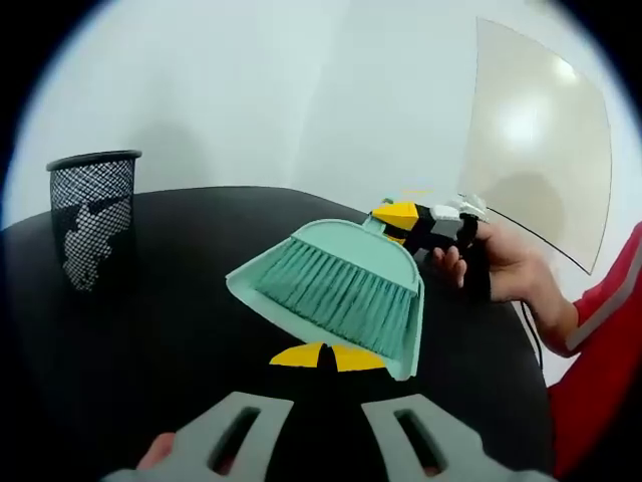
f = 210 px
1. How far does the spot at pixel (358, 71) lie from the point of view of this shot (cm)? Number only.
51.4
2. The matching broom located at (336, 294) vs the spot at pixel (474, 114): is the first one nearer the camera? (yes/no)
Yes
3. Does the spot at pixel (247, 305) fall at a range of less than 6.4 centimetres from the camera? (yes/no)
No
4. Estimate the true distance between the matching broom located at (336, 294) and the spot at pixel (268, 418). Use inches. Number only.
3.6
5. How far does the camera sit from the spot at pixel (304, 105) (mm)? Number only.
605
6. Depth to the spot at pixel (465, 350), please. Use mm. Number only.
138
